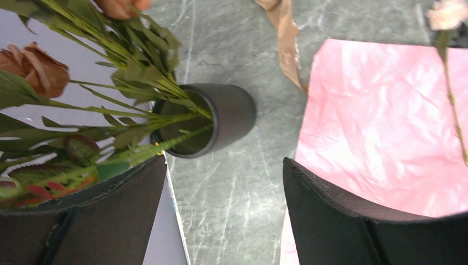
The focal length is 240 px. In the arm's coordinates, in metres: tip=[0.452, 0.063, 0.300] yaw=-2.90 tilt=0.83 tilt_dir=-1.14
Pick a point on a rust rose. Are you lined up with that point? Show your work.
Rust rose: pixel (30, 63)
Where the gripper would land if lowered vertically: (261, 132)
Error right in the image ~ -0.129 m
Error up in the image ~ 0.062 m
Image right, in the arm's axes = (cos(yaw), sin(yaw)) = (cos(-2.90), sin(-2.90)) = (-0.971, -0.239)
Image up, in the arm's axes = (-sin(yaw), cos(yaw)) = (0.239, -0.971)
Move = error right * image right + error up * image up = -0.129 * (-0.971, -0.239) + 0.062 * (0.239, -0.971) = (0.140, -0.029) m
Target = tip + move = (0.452, 0.063) + (0.140, -0.029) = (0.592, 0.034) m
Length of the move = sqrt(0.140**2 + (-0.029)**2) = 0.143 m
Lined up (within 0.02 m)? 0.143 >= 0.02, so no
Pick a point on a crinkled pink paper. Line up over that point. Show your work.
Crinkled pink paper: pixel (379, 143)
Where the gripper would land if lowered vertically: (261, 132)
Error right in the image ~ 0.193 m
Error up in the image ~ -0.011 m
Image right, in the arm's axes = (cos(yaw), sin(yaw)) = (cos(-2.90), sin(-2.90)) = (-0.971, -0.239)
Image up, in the arm's axes = (-sin(yaw), cos(yaw)) = (0.239, -0.971)
Move = error right * image right + error up * image up = 0.193 * (-0.971, -0.239) + (-0.011) * (0.239, -0.971) = (-0.190, -0.035) m
Target = tip + move = (0.452, 0.063) + (-0.190, -0.035) = (0.262, 0.028) m
Length of the move = sqrt((-0.190)**2 + (-0.035)**2) = 0.193 m
Lined up before moving (within 0.02 m)? 0.193 >= 0.02, so no
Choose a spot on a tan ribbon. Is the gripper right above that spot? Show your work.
Tan ribbon: pixel (286, 44)
Where the gripper would land if lowered vertically: (261, 132)
Error right in the image ~ 0.040 m
Error up in the image ~ 0.149 m
Image right, in the arm's axes = (cos(yaw), sin(yaw)) = (cos(-2.90), sin(-2.90)) = (-0.971, -0.239)
Image up, in the arm's axes = (-sin(yaw), cos(yaw)) = (0.239, -0.971)
Move = error right * image right + error up * image up = 0.040 * (-0.971, -0.239) + 0.149 * (0.239, -0.971) = (-0.003, -0.154) m
Target = tip + move = (0.452, 0.063) + (-0.003, -0.154) = (0.449, -0.091) m
Length of the move = sqrt((-0.003)**2 + (-0.154)**2) = 0.154 m
Lined up (within 0.02 m)? 0.154 >= 0.02, so no
